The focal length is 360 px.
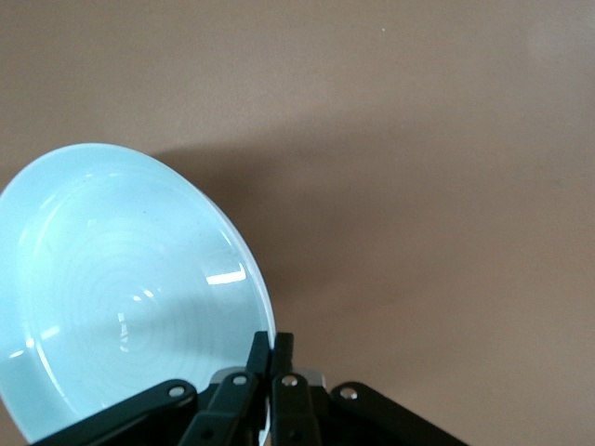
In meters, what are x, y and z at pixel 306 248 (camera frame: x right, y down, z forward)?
(0.006, 0.022, 0.328)

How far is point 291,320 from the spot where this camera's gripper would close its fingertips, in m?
0.181

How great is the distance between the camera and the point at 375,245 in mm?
337

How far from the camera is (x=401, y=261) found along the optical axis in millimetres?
345

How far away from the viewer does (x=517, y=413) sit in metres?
0.411

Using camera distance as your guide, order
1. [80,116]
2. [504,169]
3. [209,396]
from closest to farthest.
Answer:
1. [209,396]
2. [80,116]
3. [504,169]

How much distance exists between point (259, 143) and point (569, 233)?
1.068ft

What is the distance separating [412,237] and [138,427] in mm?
291

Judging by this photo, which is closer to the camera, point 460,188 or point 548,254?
point 460,188

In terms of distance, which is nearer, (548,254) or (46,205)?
(46,205)

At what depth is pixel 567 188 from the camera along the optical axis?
0.353 m

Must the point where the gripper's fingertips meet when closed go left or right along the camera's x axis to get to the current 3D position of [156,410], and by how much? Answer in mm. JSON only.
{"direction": "left", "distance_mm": 30}

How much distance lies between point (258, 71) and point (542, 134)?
0.268 m

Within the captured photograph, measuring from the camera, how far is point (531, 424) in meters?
0.417

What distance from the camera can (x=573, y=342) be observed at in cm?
39.9

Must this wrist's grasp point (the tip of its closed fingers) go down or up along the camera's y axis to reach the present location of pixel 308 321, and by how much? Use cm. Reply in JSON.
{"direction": "down", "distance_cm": 3.3}

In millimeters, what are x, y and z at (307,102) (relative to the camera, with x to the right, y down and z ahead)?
(6, -101, 299)

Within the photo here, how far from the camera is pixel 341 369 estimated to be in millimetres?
363

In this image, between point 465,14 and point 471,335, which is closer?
point 465,14

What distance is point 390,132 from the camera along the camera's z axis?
0.315 meters

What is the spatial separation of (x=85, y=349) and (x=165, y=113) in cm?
18.1

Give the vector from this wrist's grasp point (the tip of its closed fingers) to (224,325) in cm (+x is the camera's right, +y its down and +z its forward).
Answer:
(-2.7, -0.8, 1.9)

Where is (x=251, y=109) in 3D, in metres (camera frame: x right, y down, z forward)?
(-0.040, -0.094, 0.294)

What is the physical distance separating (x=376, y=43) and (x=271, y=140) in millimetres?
119

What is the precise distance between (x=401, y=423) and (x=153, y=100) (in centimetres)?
27.9

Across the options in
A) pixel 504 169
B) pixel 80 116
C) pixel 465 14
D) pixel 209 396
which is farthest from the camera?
pixel 504 169

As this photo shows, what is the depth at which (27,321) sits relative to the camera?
19.9cm
